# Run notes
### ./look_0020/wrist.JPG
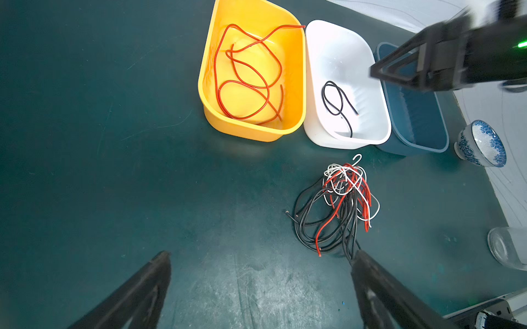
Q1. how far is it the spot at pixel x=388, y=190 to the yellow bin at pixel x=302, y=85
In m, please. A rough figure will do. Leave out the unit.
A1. 0.28

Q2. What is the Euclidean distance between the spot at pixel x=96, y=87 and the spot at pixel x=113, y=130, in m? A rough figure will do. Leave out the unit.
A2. 0.07

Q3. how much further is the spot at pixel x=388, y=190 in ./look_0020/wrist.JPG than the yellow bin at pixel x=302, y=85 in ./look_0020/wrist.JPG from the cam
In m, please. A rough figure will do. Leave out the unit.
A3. 0.08

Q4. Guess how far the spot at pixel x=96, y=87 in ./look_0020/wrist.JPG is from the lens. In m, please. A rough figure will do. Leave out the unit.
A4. 0.27

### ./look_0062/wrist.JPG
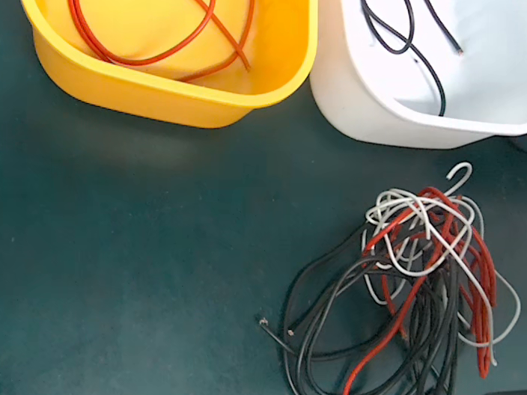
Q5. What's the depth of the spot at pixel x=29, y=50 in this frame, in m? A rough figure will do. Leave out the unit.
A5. 0.28

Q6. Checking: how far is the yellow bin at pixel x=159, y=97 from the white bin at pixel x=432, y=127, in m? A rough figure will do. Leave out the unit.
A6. 0.17

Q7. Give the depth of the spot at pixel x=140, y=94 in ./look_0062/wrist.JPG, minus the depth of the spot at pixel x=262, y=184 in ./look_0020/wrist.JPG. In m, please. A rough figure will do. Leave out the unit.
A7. -0.05

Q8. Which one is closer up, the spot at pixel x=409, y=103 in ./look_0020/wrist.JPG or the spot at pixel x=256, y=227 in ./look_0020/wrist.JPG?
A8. spot at pixel x=256, y=227 in ./look_0020/wrist.JPG

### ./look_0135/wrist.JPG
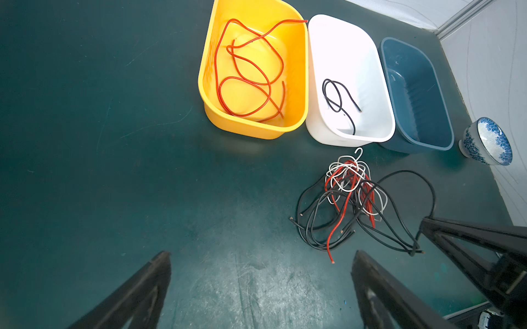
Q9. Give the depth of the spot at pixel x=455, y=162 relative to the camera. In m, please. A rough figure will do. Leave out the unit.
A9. 0.47

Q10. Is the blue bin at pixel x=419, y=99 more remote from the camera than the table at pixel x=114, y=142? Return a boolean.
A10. true

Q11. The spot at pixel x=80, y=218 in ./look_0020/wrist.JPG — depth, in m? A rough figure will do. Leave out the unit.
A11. 0.22

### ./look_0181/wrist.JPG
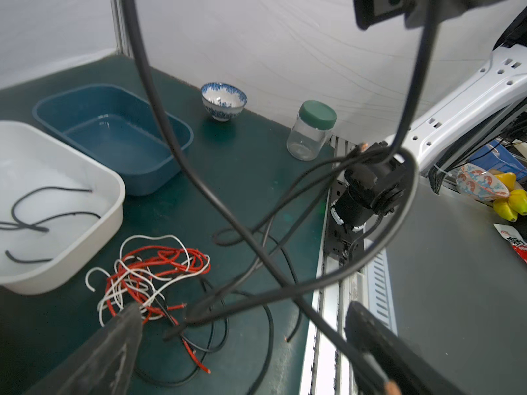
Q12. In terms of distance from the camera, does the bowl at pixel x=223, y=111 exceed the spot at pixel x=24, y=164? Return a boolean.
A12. true

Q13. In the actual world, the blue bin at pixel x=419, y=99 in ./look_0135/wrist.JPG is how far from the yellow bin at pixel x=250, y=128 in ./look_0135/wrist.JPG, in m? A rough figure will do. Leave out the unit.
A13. 0.46

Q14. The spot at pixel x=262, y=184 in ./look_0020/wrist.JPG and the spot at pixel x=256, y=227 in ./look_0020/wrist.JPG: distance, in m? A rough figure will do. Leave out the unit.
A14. 0.06

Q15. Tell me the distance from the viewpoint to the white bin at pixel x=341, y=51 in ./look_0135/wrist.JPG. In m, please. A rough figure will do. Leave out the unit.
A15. 0.42

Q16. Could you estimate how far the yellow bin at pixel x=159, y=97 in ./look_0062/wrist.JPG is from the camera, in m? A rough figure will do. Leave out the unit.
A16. 0.26

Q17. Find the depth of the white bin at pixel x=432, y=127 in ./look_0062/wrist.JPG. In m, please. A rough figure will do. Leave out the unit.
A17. 0.32

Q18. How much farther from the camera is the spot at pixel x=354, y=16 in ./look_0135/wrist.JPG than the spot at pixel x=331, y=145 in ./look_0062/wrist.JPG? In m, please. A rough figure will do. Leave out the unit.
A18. 0.16

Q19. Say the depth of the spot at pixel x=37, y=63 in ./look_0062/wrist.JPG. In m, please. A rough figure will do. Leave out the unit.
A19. 0.28

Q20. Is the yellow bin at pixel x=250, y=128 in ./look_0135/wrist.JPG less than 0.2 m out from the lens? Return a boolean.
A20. false

